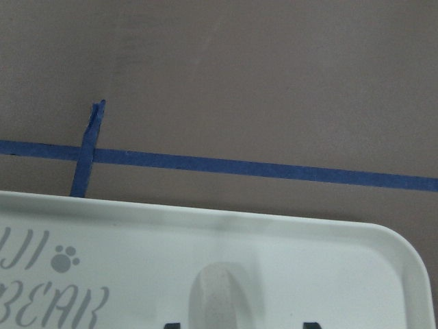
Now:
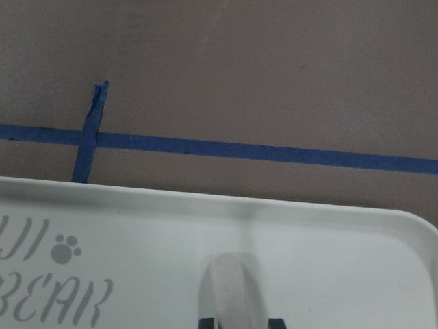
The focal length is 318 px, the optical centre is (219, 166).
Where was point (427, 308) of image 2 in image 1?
[397, 313]
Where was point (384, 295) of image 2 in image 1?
[359, 301]
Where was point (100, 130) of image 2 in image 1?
[97, 146]
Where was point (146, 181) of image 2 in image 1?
[140, 195]
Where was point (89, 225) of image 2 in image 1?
[86, 237]
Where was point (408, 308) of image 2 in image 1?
[380, 313]
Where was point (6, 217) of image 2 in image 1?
[8, 229]
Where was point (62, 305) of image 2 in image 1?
[61, 311]
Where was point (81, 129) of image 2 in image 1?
[79, 145]
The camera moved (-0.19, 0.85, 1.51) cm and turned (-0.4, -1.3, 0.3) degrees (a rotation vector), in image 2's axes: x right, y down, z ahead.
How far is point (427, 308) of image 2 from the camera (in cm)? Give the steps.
Match in image 1: (397, 313)
Lens distortion: small
Corrected for the turn = (397, 313) rotated by (0.4, 1.3, -0.3) degrees = (407, 311)
Parallax in x = 407 - 427 = -20 px
Pixels from centre = 407 - 219 = 188 px
Depth = (focal length * move right - pixels from centre * move ahead) / parallax = (318 * (-0.19) - 188 * 1.51) / (-20) = (-60.42 - 283.88) / (-20) = -344.3 / (-20) = 17.2 cm
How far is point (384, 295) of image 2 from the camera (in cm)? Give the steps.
Match in image 1: (359, 301)
Lens distortion: small
Corrected for the turn = (359, 301) rotated by (0.4, 1.3, -0.3) degrees = (368, 299)
Parallax in x = 368 - 384 = -16 px
Pixels from centre = 368 - 219 = 149 px
Depth = (focal length * move right - pixels from centre * move ahead) / parallax = (318 * (-0.19) - 149 * 1.51) / (-16) = (-60.42 - 224.99) / (-16) = -285.41 / (-16) = 17.8 cm
